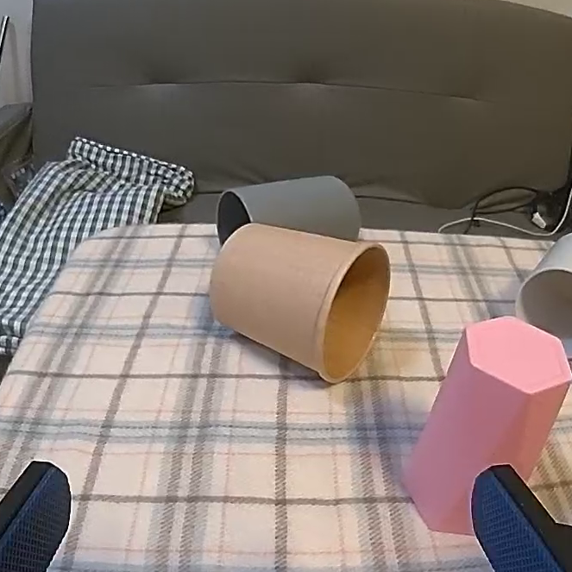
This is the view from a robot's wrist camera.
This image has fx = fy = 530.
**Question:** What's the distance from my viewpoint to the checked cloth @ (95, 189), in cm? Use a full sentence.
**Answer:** Looking through the camera, the checked cloth @ (95, 189) is about 91.7 cm away.

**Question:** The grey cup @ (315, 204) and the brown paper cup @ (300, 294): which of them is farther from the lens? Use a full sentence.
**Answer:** Checking the grey cup @ (315, 204) against the brown paper cup @ (300, 294), the farther from the camera turns out to be the grey cup.

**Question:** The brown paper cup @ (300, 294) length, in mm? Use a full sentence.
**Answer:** The overall length of the brown paper cup @ (300, 294) works out to 116 mm.

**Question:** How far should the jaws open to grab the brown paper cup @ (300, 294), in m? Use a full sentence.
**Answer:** From the image, the width of the brown paper cup @ (300, 294) is estimated at 0.073 m.

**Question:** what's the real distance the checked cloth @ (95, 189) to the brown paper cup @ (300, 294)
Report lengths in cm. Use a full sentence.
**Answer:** Going straight from the checked cloth @ (95, 189) to the brown paper cup @ (300, 294) covers 74.6 cm.

